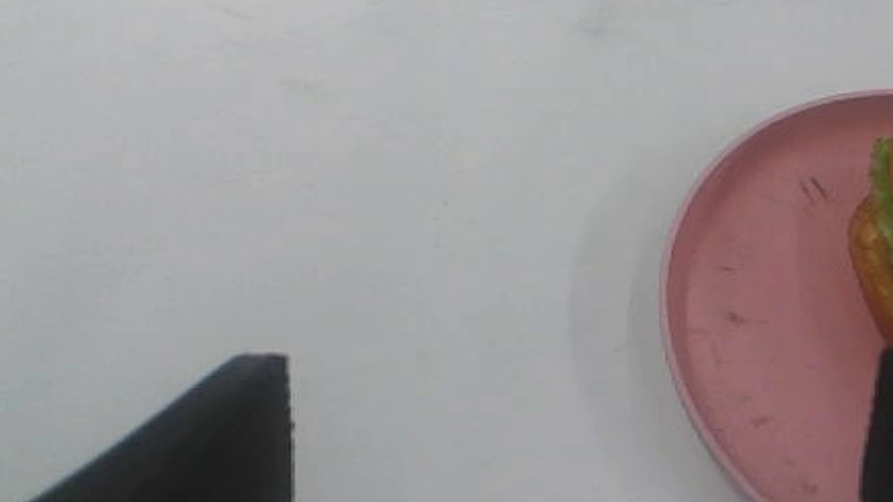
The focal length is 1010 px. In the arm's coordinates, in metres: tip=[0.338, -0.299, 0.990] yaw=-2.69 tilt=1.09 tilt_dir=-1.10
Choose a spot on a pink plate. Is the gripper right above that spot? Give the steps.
Pink plate: at (761, 326)
Spot straight below the gripper: below the picture
Offset right in the picture ~ 0.070 m
Offset up in the picture ~ 0.149 m
Picture right, in the arm's axes = (cos(yaw), sin(yaw)) = (cos(-2.69), sin(-2.69)) = (-0.900, -0.436)
Picture up, in the arm's axes = (-sin(yaw), cos(yaw)) = (0.436, -0.900)
Move = offset right * picture right + offset up * picture up = 0.070 * (-0.900, -0.436) + 0.149 * (0.436, -0.900) = (0.002, -0.165) m
Target = tip + move = (0.338, -0.299) + (0.002, -0.165) = (0.340, -0.464) m
Distance to move = sqrt(0.002**2 + (-0.165)**2) = 0.165 m
Lined up (within 0.02 m)? 0.165 >= 0.02, so no
